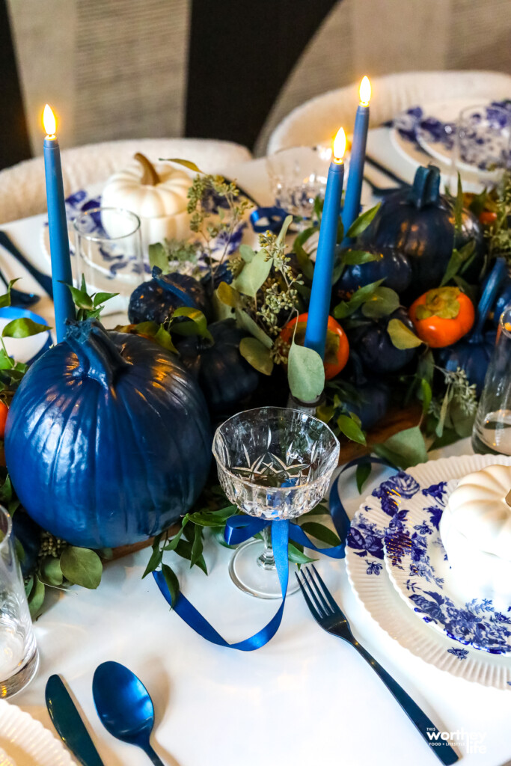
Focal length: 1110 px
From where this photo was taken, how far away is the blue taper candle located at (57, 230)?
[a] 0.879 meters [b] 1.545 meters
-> a
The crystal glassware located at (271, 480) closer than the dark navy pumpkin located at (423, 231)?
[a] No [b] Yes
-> b
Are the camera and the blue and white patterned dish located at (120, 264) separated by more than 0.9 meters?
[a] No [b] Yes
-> b
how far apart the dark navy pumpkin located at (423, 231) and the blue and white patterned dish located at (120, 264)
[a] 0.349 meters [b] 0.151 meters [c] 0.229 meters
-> a
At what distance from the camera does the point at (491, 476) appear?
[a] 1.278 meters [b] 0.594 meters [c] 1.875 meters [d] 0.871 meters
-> d
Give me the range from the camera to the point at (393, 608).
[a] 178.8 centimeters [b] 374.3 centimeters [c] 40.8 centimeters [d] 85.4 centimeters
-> d
